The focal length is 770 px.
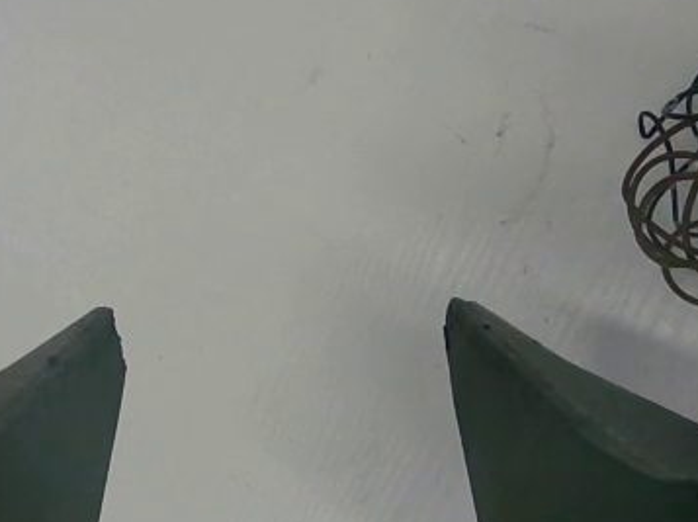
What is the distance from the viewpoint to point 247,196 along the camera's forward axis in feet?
0.97

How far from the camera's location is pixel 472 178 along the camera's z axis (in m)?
0.26

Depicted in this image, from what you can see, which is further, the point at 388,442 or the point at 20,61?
the point at 20,61

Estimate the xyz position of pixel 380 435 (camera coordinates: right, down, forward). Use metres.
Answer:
(0.010, 0.058, 0.259)

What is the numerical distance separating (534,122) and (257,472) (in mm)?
156

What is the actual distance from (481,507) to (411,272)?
13.7 cm

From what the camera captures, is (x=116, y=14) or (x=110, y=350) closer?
(x=110, y=350)

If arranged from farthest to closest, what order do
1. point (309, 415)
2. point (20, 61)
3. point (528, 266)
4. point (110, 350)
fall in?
point (20, 61) > point (309, 415) > point (528, 266) > point (110, 350)

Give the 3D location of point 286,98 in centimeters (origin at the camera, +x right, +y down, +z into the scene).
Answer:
(-2.4, -6.3, 29.2)

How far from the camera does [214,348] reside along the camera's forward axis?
29.3cm

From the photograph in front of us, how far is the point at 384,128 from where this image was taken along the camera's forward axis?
0.27 metres

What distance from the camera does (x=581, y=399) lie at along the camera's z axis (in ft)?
0.32

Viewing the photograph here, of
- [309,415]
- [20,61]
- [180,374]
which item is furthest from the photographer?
[20,61]

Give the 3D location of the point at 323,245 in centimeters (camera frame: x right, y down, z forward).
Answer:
(-1.0, -0.6, 27.7)

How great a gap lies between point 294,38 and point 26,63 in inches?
6.12

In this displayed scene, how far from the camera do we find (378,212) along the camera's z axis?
0.27 metres

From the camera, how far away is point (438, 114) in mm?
264

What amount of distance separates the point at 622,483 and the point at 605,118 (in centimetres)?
18.4

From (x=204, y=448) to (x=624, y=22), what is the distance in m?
0.21

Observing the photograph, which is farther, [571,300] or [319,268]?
[319,268]

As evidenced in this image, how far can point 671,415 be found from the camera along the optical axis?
0.308 feet

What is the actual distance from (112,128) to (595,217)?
0.21m

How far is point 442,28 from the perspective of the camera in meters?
0.27
